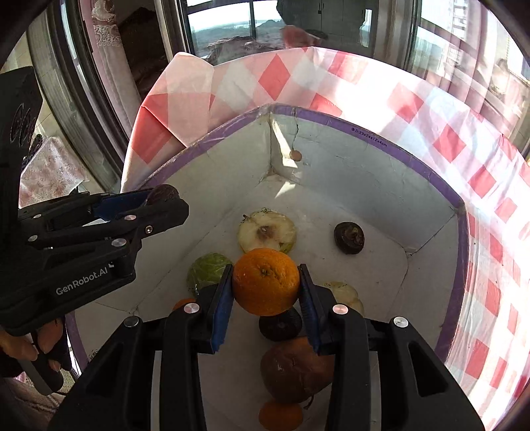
How far into the scene is the dark fruit at (348, 234), counting from the camera? approx. 0.219 meters
How much jaw opening does the orange at (265, 278) require? approx. 0.034 meters
Could you estimate how far the large brown fruit at (295, 373) is from the camera? approx. 0.118 meters
Give me the depth of the orange at (265, 278). approx. 0.094 meters
